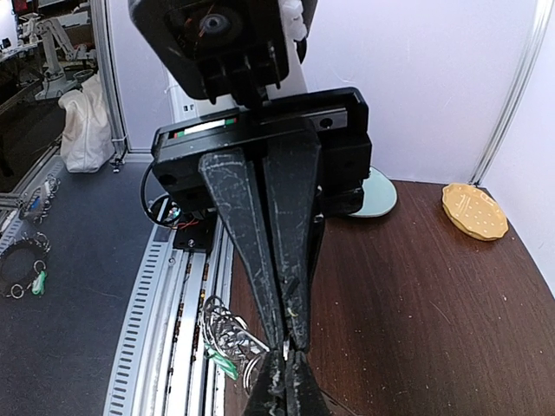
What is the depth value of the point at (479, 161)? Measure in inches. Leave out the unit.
29.3
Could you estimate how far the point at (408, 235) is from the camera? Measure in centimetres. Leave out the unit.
55.9
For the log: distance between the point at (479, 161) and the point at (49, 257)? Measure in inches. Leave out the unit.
43.3
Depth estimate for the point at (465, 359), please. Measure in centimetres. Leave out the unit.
36.2
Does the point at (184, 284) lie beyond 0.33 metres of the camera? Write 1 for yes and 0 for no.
1
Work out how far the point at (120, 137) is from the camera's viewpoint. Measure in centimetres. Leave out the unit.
64.3
